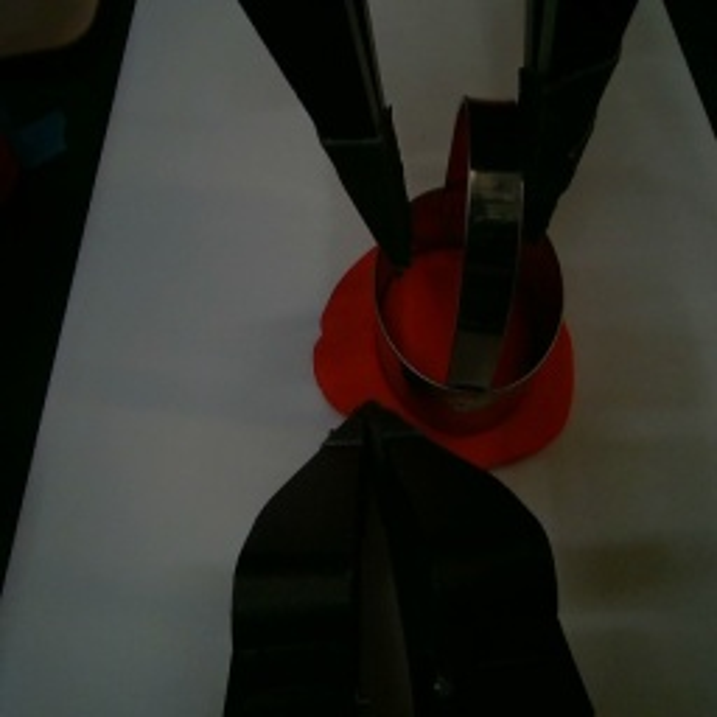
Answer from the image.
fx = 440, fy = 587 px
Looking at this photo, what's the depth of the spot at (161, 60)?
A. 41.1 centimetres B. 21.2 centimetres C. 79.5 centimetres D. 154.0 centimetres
B
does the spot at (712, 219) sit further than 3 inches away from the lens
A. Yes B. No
A
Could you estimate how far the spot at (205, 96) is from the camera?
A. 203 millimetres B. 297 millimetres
A
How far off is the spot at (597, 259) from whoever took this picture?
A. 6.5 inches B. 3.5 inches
A
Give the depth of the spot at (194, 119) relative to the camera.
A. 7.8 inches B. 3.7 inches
A
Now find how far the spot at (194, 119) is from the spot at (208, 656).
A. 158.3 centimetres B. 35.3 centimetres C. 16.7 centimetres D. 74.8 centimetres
C
